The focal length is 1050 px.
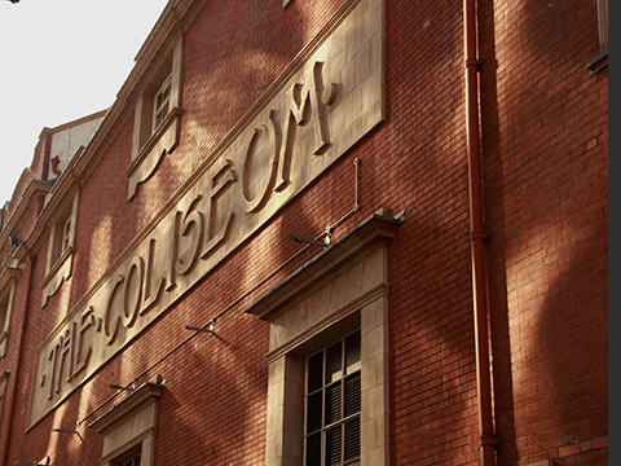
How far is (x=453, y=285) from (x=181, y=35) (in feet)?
34.4

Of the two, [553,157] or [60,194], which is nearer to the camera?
[553,157]

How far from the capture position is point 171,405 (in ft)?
45.4

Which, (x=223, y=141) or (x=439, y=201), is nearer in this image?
(x=439, y=201)

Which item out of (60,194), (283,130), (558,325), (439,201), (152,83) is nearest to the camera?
(558,325)

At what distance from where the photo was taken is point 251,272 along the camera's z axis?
12.4 metres

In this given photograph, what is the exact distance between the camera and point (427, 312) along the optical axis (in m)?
8.75

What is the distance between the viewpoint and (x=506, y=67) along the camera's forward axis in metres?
8.57

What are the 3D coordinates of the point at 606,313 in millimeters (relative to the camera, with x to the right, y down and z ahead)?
(1898, 520, 6836)

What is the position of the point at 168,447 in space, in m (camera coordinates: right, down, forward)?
(-1.84, 2.79, 13.56)

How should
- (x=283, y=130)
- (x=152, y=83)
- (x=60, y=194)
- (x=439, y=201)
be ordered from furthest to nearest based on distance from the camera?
(x=60, y=194), (x=152, y=83), (x=283, y=130), (x=439, y=201)

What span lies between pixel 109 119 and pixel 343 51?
32.5ft

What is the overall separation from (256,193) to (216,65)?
11.4 ft

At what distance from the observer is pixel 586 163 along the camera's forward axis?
7.37 meters

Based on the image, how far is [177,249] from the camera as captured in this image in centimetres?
1519

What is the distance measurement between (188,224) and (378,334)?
6092 mm

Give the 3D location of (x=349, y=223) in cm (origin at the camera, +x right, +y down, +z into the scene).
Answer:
(39, -10, 1041)

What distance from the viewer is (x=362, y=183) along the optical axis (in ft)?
33.9

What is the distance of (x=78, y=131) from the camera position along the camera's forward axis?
3246 cm

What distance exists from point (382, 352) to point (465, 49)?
2.70 m

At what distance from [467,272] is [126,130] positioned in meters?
12.7

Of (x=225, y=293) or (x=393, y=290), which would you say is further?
(x=225, y=293)

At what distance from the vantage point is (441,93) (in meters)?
9.30
